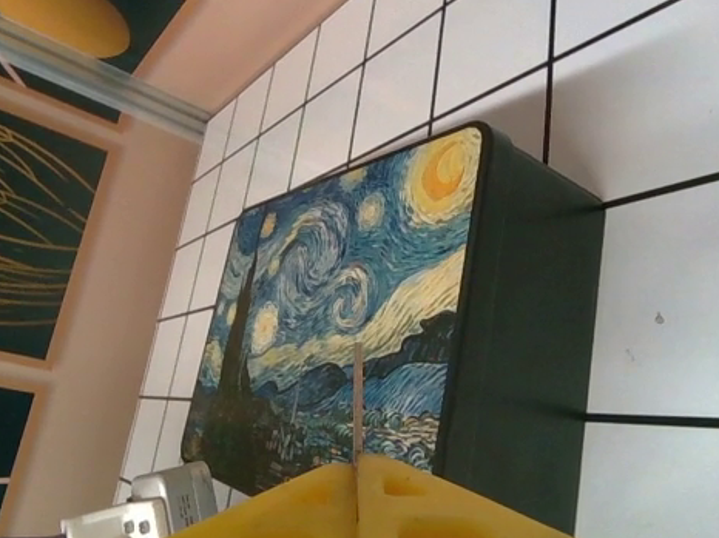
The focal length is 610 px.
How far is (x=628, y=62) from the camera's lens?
0.307 metres

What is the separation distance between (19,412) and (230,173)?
0.402 meters

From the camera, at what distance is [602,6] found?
0.333 metres

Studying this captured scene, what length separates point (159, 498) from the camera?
25.8 cm

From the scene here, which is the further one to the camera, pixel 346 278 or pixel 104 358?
pixel 104 358

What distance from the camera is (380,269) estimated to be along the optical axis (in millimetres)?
275

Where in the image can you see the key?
(357,403)

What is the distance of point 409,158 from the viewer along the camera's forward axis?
0.282 meters

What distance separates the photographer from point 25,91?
2.661ft

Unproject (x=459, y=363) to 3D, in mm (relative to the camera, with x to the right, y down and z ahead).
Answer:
(36, 35, 226)

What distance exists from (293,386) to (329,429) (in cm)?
4.3

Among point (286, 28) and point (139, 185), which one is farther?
point (139, 185)

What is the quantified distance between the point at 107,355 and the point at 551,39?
2.252ft

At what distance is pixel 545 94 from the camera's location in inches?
13.70

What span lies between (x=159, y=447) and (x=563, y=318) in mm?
531

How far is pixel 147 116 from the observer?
898mm

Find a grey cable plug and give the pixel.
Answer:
(142,524)

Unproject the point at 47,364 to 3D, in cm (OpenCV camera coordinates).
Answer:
(-40.6, 12.4, 77.5)

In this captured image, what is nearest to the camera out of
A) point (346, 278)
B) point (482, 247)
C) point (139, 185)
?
point (482, 247)
